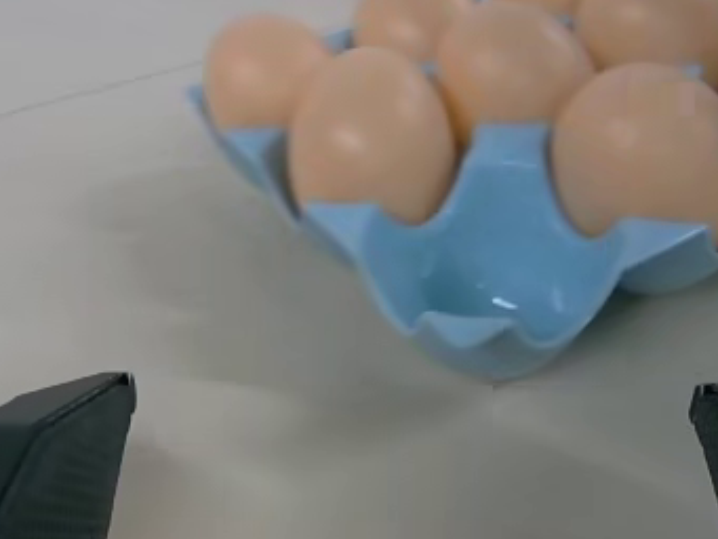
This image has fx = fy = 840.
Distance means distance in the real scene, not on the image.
<question>distance from the spot at (x=533, y=424) to the spot at (x=348, y=118)? Answer in a sentence.</question>
<answer>distance from the spot at (x=533, y=424) to the spot at (x=348, y=118) is roughly 8.5 cm</answer>
<question>Now determine: the spot at (x=489, y=78) or the spot at (x=533, y=424), which is farther from the camera? Answer in a sentence.</question>
<answer>Between the spot at (x=533, y=424) and the spot at (x=489, y=78), the one that lies farther from the camera is the spot at (x=489, y=78).</answer>
<question>is the spot at (x=348, y=118) closer than 40 cm to the camera
Return a boolean.</question>
<answer>true</answer>
